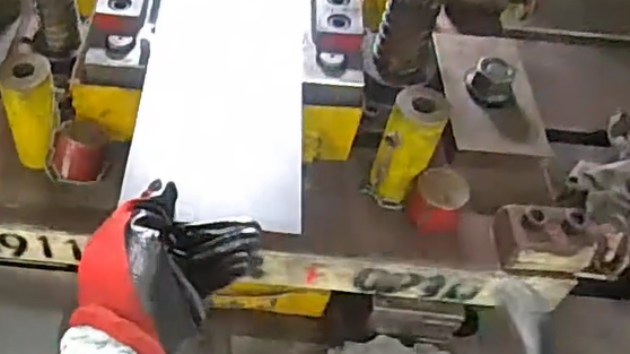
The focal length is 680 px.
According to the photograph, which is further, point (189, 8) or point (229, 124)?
point (189, 8)

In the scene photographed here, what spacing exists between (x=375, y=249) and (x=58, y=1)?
33.9 cm

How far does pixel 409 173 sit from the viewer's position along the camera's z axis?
560 mm

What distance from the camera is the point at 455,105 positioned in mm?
637

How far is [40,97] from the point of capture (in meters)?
0.503

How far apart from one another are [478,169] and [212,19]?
0.860 ft

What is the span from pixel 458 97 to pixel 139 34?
293 millimetres

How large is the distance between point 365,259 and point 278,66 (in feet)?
0.548

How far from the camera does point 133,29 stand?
1.773 feet

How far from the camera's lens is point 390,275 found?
0.553 metres

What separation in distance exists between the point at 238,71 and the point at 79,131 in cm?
13.6

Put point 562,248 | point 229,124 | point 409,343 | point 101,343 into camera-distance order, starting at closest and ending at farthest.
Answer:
point 101,343 < point 229,124 < point 562,248 < point 409,343

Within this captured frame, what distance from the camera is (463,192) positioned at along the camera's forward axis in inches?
21.80

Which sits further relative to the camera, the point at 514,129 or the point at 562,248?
the point at 514,129

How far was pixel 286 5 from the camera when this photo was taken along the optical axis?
591mm

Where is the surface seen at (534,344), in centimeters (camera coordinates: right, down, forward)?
(14.0, 10.9, 48.0)

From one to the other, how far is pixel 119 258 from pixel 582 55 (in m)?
0.671

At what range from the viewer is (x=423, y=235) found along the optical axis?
0.572 m

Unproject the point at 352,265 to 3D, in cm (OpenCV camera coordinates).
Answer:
(2.8, 6.9, 55.2)

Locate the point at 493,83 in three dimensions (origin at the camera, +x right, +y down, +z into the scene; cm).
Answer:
(15.5, -8.4, 63.7)

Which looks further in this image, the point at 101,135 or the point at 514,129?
the point at 514,129

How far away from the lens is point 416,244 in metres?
0.572

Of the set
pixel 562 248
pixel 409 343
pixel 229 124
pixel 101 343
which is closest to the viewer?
pixel 101 343
